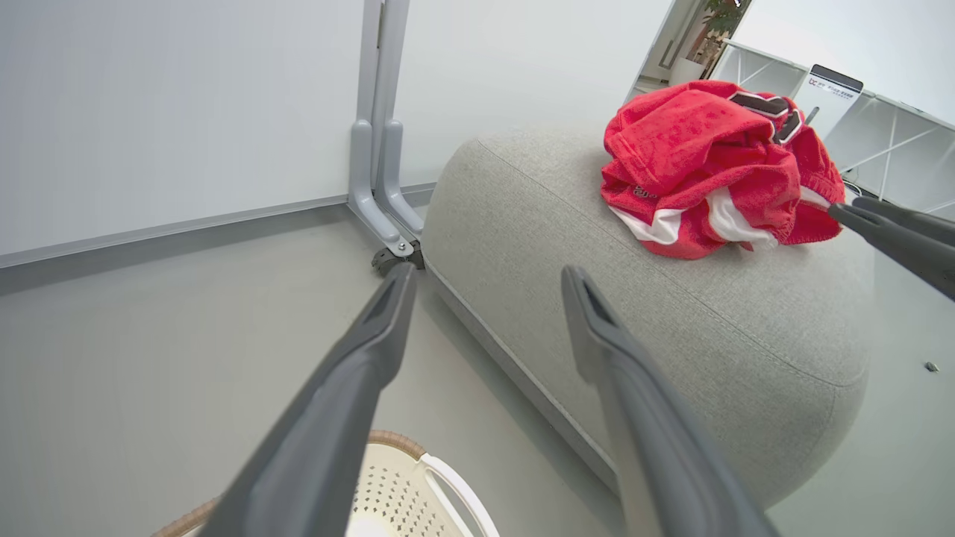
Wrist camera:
**Tell me how wide the bright red soft garment at (721, 176) is. Tell me briefly.**
Best guess: 9 inches.

**Out of the bright red soft garment at (721, 176) and the basket at (403, 508), which one is the farther away? Tell me briefly.**
The basket is farther.

**Please estimate how far the bright red soft garment at (721, 176) lies from the basket at (403, 508). Tell me briefly.**
17 inches

